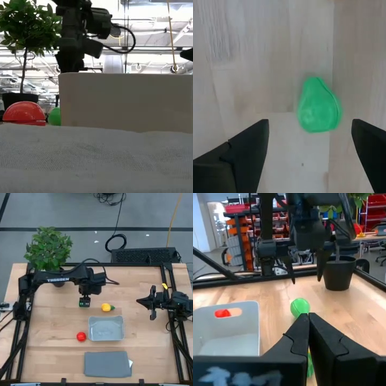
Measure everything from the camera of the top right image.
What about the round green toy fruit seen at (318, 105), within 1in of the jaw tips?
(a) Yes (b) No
b
